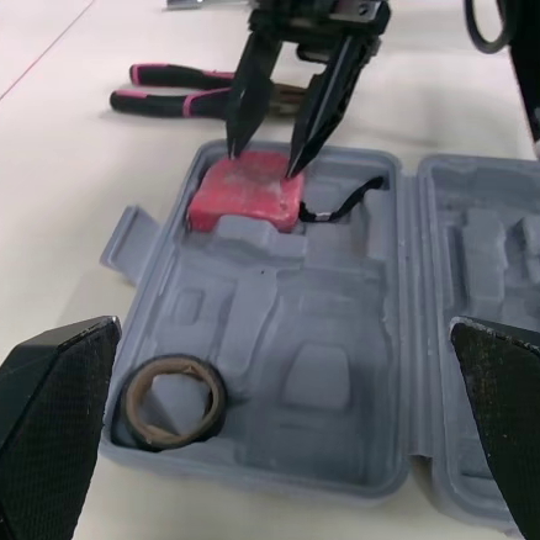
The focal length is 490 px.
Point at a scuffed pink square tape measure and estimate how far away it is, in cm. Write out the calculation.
Location: (244, 195)
Edge pixels: (197, 191), (302, 191)
Size in pixels = 302 − 197 = 105 px
Actual size ≈ 5.7 cm
Depth = focal length × actual size / size in pixels = 490 × 5.7 / 105 = 26.6 cm
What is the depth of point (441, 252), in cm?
23.3
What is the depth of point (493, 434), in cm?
8.6
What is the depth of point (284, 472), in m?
0.178
